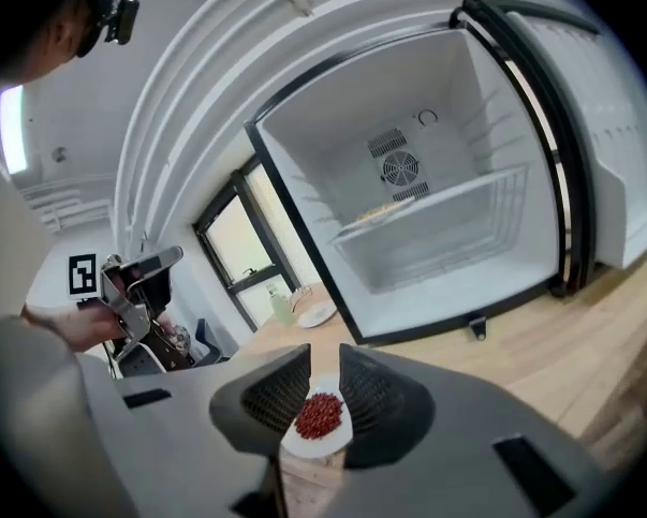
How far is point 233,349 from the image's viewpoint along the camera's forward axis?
163.7 cm

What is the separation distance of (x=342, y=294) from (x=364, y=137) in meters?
0.37

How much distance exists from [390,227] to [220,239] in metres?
1.70

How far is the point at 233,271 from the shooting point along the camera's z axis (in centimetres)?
164.0

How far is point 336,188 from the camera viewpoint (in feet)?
1.31

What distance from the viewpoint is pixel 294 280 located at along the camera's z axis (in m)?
1.32

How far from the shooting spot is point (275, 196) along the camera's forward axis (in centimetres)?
119.7

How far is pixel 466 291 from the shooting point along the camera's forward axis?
0.23m

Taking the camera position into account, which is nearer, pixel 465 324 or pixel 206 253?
pixel 465 324

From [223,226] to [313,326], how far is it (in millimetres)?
1466

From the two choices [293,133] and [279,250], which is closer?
[293,133]

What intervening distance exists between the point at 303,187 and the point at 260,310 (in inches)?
66.84

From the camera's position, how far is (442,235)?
0.35m

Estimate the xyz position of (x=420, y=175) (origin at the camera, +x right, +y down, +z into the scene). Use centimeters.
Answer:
(22.7, -19.9, 32.7)

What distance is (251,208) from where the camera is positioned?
1.20 m

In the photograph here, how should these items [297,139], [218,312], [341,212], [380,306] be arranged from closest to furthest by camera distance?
[297,139] < [380,306] < [341,212] < [218,312]

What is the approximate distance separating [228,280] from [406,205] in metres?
1.90

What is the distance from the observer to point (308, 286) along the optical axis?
856 millimetres

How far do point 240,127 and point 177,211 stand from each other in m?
0.96

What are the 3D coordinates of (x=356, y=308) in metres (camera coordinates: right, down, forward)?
(0.057, 0.085, 0.268)

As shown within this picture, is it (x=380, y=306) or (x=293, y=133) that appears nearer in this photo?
(x=293, y=133)

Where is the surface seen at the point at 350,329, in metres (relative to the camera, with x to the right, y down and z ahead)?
(0.048, 0.128, 0.275)

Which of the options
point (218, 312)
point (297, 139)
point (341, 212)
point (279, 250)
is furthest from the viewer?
point (218, 312)
